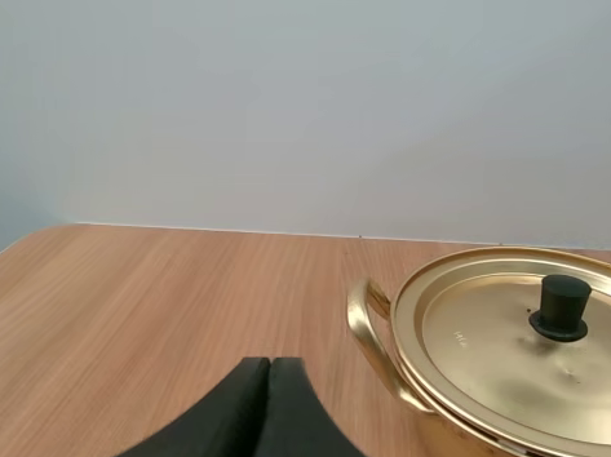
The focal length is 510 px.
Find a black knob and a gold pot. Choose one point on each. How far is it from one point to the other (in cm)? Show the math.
Black knob: pixel (557, 319), depth ≈ 24.3 cm
Gold pot: pixel (563, 382), depth ≈ 22.2 cm
Difference in the image plane ≈ 2.6 cm
Depth difference = 24.3 - 22.2 = 2.1 cm
Distance = sqrt(difference in the image plane^2 + depth difference^2) = sqrt(2.6^2 + 2.1^2) = 3.3 cm
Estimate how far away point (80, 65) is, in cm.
44.5
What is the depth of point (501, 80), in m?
0.42
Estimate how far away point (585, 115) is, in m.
0.42
